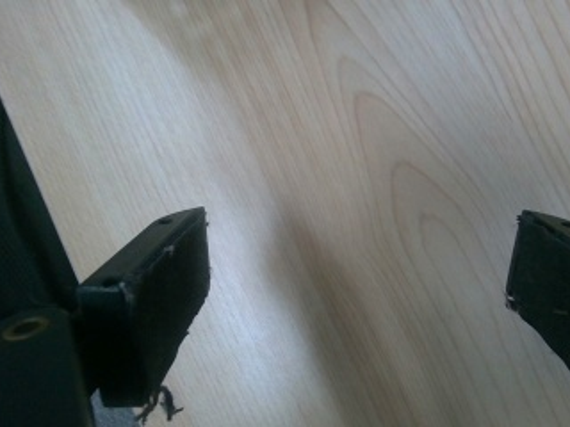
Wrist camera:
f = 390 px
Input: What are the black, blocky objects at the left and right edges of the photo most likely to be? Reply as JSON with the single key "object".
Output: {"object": "gripper fingers"}
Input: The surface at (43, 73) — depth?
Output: Approximately 159 millimetres.
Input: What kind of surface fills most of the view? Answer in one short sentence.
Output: It is a pale, wood-grained surface, like a tabletop.
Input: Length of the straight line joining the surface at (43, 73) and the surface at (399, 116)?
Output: I'd say 139 millimetres.
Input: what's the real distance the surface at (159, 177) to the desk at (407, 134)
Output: I get 94 millimetres.
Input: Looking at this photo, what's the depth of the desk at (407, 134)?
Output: Somewhere near 139 millimetres.
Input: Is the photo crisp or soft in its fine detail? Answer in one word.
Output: Soft
